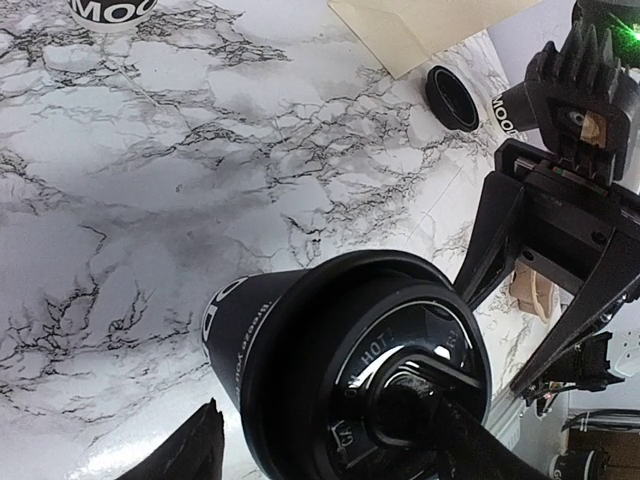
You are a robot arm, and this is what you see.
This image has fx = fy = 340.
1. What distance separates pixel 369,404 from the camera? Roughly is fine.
9 cm
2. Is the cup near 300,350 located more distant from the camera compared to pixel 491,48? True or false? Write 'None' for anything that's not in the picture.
false
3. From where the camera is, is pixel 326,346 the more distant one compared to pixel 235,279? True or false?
false
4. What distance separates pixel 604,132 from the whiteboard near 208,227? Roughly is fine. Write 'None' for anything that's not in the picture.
None
